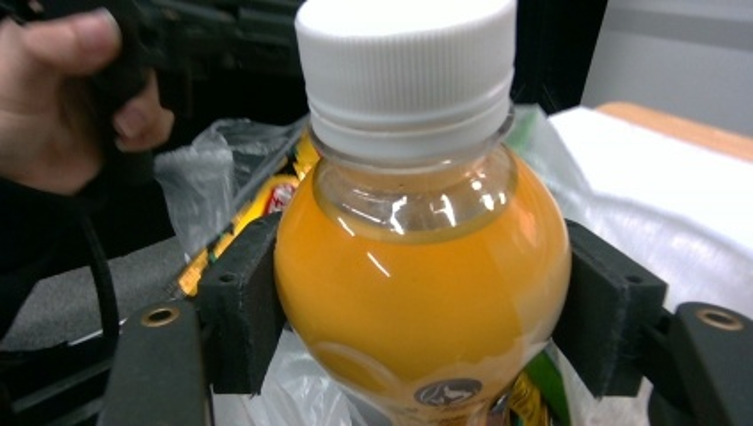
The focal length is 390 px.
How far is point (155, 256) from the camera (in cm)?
128.6
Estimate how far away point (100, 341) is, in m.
0.28
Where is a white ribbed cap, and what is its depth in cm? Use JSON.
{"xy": [405, 59], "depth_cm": 5.0}
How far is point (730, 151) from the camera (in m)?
0.41
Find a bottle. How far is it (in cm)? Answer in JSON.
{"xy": [421, 252], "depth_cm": 6.2}
